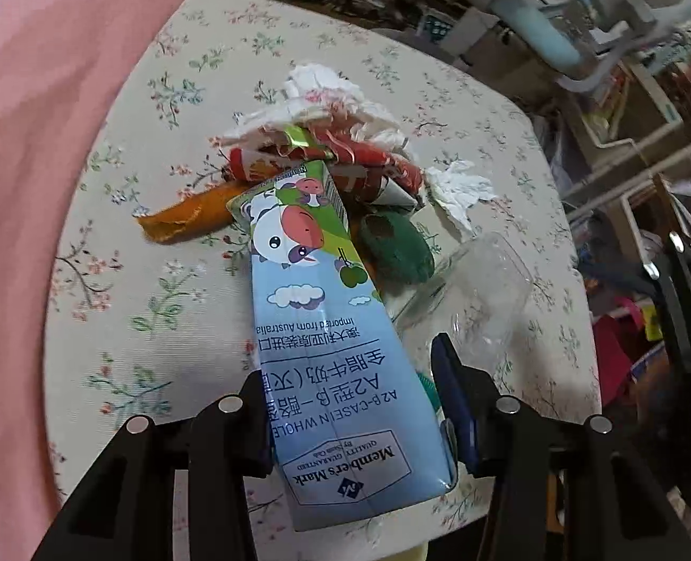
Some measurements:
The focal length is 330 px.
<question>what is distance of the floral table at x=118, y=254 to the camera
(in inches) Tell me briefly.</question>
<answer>In this image, the depth of the floral table at x=118, y=254 is roughly 5.1 inches.</answer>
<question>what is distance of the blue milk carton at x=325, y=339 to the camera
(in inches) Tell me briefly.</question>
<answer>In this image, the depth of the blue milk carton at x=325, y=339 is roughly 4.0 inches.</answer>
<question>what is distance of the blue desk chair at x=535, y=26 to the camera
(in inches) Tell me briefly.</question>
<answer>In this image, the depth of the blue desk chair at x=535, y=26 is roughly 16.2 inches.</answer>
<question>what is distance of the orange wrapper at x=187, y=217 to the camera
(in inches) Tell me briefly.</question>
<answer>In this image, the depth of the orange wrapper at x=187, y=217 is roughly 5.8 inches.</answer>
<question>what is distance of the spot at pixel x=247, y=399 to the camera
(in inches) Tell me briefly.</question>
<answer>In this image, the depth of the spot at pixel x=247, y=399 is roughly 3.4 inches.</answer>
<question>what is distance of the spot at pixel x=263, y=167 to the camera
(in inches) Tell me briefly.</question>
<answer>In this image, the depth of the spot at pixel x=263, y=167 is roughly 6.1 inches.</answer>
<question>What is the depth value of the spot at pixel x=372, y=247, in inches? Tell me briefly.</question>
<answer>The z-distance from the camera to the spot at pixel x=372, y=247 is 7.4 inches.</answer>
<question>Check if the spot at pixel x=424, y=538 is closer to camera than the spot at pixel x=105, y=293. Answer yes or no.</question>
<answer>no</answer>
